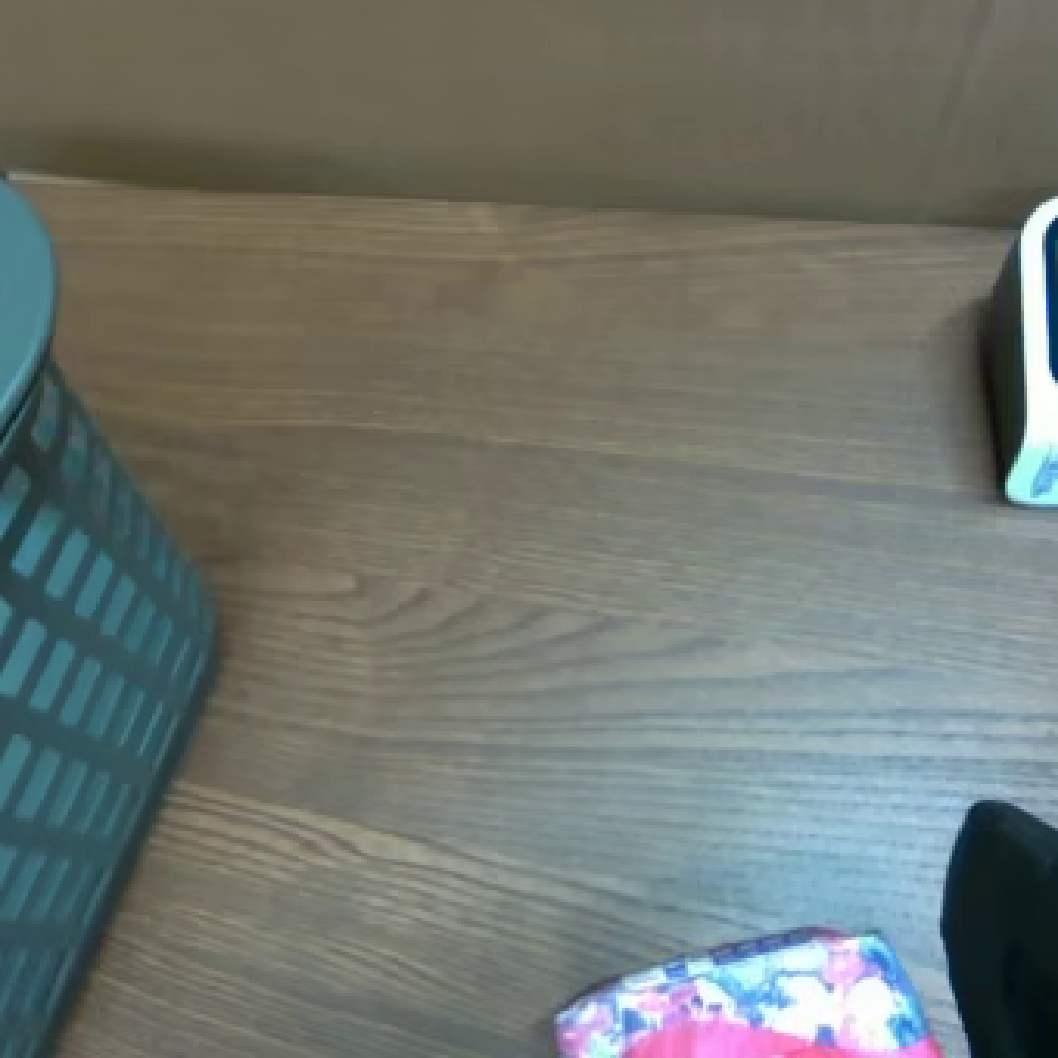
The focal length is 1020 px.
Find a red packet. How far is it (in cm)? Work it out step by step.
Position in the image: (804, 994)
Edges: (586, 994), (916, 994)
Span in pixels = 916 − 586 = 330 px
Actual span ≈ 11.7 cm
Depth = focal length × actual span ÷ span in pixels = 1020 × 11.7 ÷ 330 = 36.2 cm
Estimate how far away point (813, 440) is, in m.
0.516
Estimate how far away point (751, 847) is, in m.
0.441
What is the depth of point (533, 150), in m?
0.607
